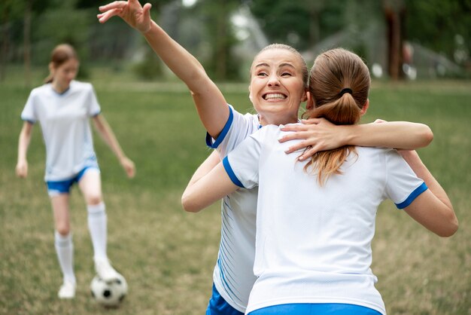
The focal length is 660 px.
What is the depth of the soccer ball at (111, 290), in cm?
507.8
